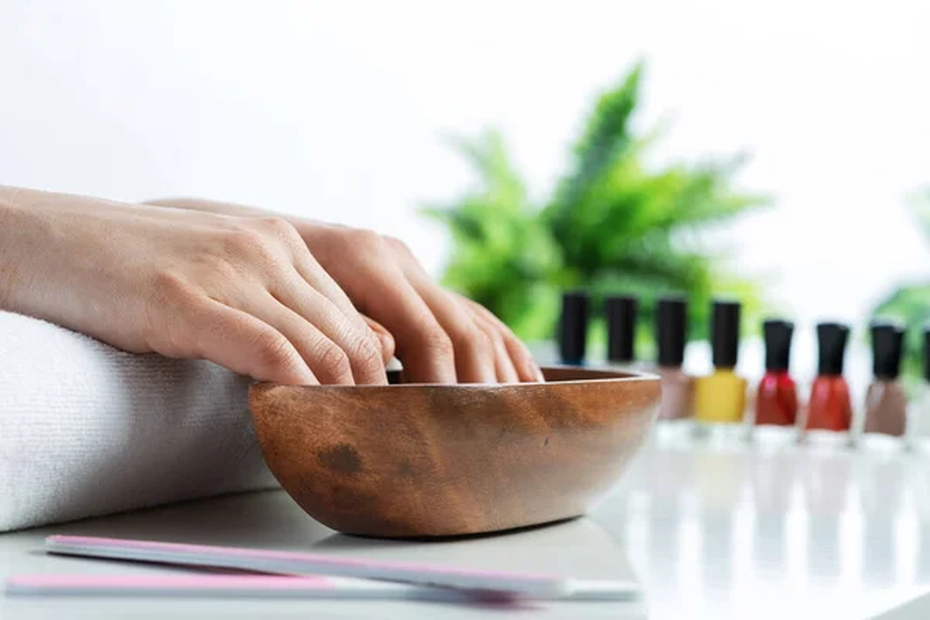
estimated depth of the nail polish bottle at <724, 375>: 1.08 metres
viewer distance to the brown wooden bowl at <454, 448>: 0.62 metres
camera-to-red nail polish bottle at <830, 383> distance: 1.07 metres
true distance the nail polish bottle at <724, 375> to the red nail polish bottle at <830, 383>: 0.06 metres
farther target (the pink nail file at <320, 564>, the black bottle cap at <574, 327>): the black bottle cap
